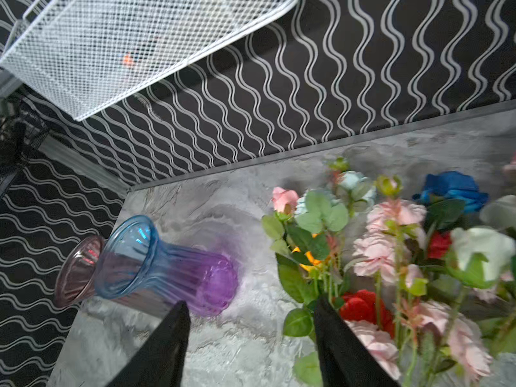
If you slide a card upward over the picture from the bottom, which of the pink bloom seen at (375,339) or the red rose seen at (440,241) disappears later? the red rose
After spinning the image half a turn, is the pink bloom seen at (375,339) on the right-hand side? no
Which side of the pink bloom seen at (375,339) is its near side to the gripper, right or left, as the camera sees it? left
